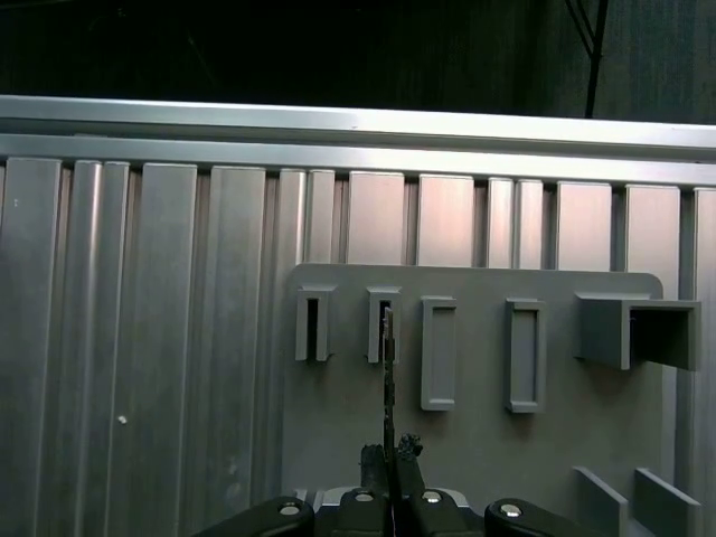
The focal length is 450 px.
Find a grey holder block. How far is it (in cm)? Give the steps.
Position in the image: (526, 352)
Edge pixels: (525, 299), (525, 412)
Size in the image = 412 - 299 = 113 px
Actual size ~ 5.9 cm
Distance from the camera = focal length * actual size / size in the image = 450 * 5.9 / 113 = 23.5 cm
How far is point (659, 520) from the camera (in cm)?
22.1
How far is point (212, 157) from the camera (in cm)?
25.4
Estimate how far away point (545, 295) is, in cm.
24.4
